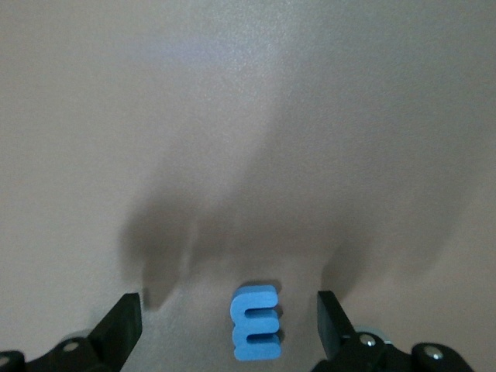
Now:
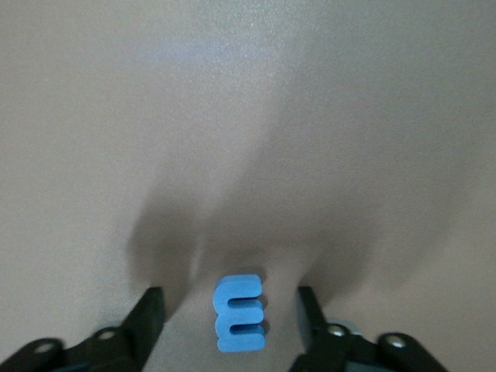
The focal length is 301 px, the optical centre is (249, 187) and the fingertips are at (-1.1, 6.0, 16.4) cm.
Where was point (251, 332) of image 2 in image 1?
[267, 341]
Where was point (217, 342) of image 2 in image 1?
[234, 351]
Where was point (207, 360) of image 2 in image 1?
[224, 368]
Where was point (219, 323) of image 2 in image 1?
[236, 333]
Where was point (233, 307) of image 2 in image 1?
[250, 317]
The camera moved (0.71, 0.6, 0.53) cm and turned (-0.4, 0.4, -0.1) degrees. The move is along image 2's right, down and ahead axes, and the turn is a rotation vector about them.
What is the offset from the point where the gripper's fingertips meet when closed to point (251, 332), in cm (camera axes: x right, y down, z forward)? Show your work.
Match in image 1: (267, 341)
Lens distortion: small
Corrected for the turn = (267, 341) rotated by (0.4, -0.4, 0.1) degrees = (265, 338)
Parallax in x = 265 - 251 = 14 px
Pixels from centre = 265 - 249 = 16 px
Depth = (focal length × move right - pixels from centre × move ahead) / parallax = (301 × 0.71 - 16 × 0.53) / 14 = (213.71 - 8.48) / 14 = 205.23 / 14 = 14.7 cm
Right of the camera = (x - centre x) × depth / focal length = (251 - 249) × 14.7 / 301 = 0.1 cm
Down from the camera = (y - centre y) × depth / focal length = (332 - 187) × 14.7 / 301 = 7.1 cm
Offset = (right, down, depth) - fingertips = (0.1, 7.1, 14.7) - (-1.1, 6.0, 16.4) = (1.2, 1.1, -1.7) cm
Between the fingers? yes
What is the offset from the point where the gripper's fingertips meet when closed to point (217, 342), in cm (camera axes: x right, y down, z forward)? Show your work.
Match in image 1: (234, 351)
Lens distortion: small
Corrected for the turn = (234, 351) rotated by (0.4, -0.4, 0.1) degrees = (232, 348)
Parallax in x = 232 - 217 = 15 px
Pixels from centre = 232 - 249 = -17 px
Depth = (focal length × move right - pixels from centre × move ahead) / parallax = (301 × 0.71 - (-17) × 0.53) / 15 = (213.71 - (-9.01)) / 15 = 222.72 / 15 = 14.8 cm
Right of the camera = (x - centre x) × depth / focal length = (217 - 249) × 14.8 / 301 = -1.6 cm
Down from the camera = (y - centre y) × depth / focal length = (342 - 187) × 14.8 / 301 = 7.6 cm
Offset = (right, down, depth) - fingertips = (-1.6, 7.6, 14.8) - (-1.1, 6.0, 16.4) = (-0.5, 1.6, -1.6) cm
Between the fingers? maybe
